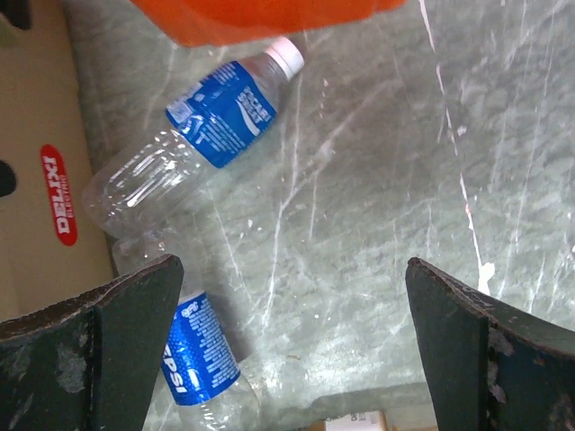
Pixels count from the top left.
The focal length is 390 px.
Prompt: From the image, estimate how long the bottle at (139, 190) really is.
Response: 21.2 cm

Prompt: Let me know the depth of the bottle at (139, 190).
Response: 30.7 cm

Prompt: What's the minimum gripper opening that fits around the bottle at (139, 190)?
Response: 6.3 cm

